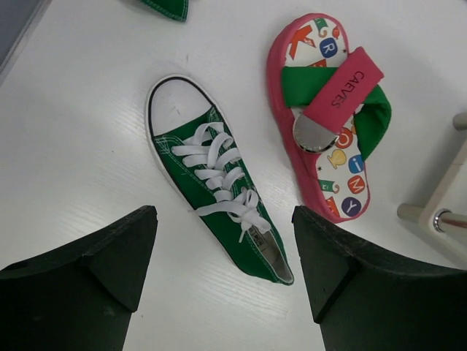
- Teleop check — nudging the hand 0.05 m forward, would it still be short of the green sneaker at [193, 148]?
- Yes.
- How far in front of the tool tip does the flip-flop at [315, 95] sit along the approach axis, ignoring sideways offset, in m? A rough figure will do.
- 0.18 m.
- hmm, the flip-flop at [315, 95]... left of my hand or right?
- Right.
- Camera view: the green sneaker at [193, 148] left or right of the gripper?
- Left.
